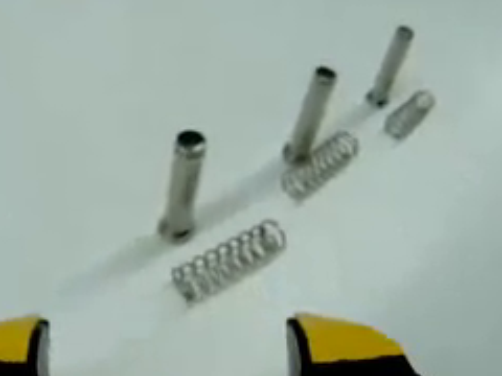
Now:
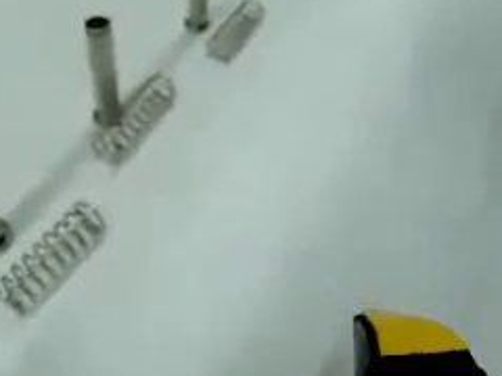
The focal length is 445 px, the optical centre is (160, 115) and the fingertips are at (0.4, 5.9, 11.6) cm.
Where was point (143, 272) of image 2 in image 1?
[304, 294]
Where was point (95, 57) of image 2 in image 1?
[311, 101]
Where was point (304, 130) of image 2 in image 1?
[450, 215]
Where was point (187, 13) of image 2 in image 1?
[372, 87]
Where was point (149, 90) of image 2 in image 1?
[336, 144]
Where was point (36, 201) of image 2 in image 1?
[221, 208]
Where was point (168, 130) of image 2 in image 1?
[344, 182]
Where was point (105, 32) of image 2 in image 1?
[330, 83]
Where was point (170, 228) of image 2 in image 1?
[333, 264]
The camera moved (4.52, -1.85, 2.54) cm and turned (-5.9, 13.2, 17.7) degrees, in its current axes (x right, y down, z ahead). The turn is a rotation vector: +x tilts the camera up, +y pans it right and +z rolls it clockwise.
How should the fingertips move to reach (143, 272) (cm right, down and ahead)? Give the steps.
Match in image 1: (304, 294)
Lens distortion: too large to triangulate
Depth ≈ 16.6 cm
Right of the camera ≈ -0.6 cm
Down from the camera ≈ 6.1 cm
Offset = (right, down, depth) − fingertips = (-0.6, 6.1, 16.6) − (0.4, 5.9, 11.6) = (-1.0, 0.2, 5.0) cm
Between the fingers? no
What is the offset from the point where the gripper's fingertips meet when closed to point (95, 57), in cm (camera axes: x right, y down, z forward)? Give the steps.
Match in image 1: (311, 101)
Lens distortion: too large to triangulate
Depth ≈ 18.8 cm
Right of the camera = (x − centre x) × depth / focal length = (95 − 160) × 18.8 / 445 = -2.7 cm
Down from the camera = (y − centre y) × depth / focal length = (57 − 115) × 18.8 / 445 = -2.5 cm
Offset = (right, down, depth) − fingertips = (-2.7, -2.5, 18.8) − (0.4, 5.9, 11.6) = (-3.1, -8.4, 7.2) cm
Between the fingers? no
